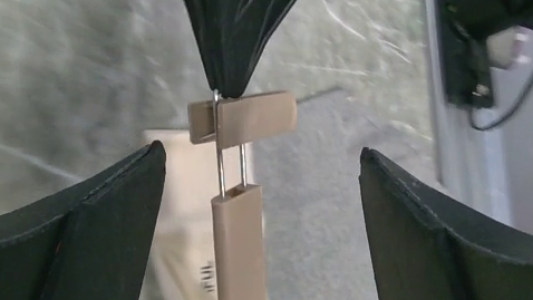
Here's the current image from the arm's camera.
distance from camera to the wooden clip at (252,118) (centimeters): 20.2
